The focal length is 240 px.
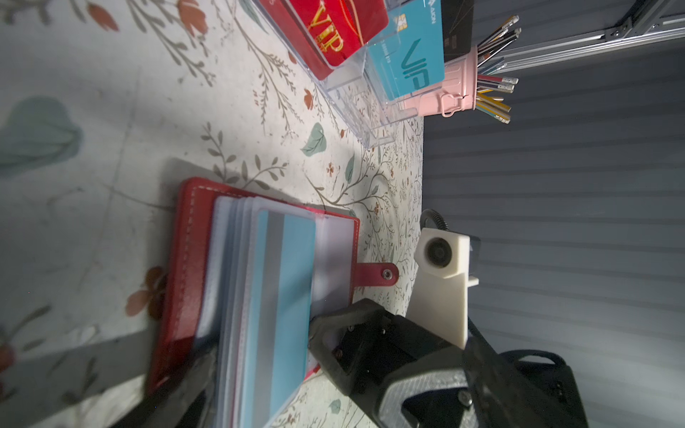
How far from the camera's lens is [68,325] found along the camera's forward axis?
0.203ft

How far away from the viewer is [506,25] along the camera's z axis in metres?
0.356

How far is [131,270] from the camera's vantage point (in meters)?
0.074

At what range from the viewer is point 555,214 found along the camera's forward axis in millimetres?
597

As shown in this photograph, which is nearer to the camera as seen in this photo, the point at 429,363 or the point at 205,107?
the point at 205,107

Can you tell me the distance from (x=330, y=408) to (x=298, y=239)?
0.511 ft

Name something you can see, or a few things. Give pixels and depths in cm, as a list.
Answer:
- red card [325, 33]: 13.9 cm
- teal card [407, 62]: 20.4 cm

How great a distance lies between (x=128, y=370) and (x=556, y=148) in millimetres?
824

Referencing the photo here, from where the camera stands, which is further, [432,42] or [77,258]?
[432,42]

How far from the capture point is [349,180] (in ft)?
0.732

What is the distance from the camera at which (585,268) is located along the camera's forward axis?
0.569 meters

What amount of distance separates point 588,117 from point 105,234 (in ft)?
2.835

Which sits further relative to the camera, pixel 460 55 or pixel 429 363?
pixel 460 55

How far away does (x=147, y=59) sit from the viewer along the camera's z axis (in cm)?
7.6

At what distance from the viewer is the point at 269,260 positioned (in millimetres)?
101

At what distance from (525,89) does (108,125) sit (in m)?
0.839

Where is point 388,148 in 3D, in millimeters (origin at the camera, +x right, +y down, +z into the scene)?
(65, -89, 345)

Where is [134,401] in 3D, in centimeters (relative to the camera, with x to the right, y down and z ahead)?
(-6.5, 5.5, 7.5)
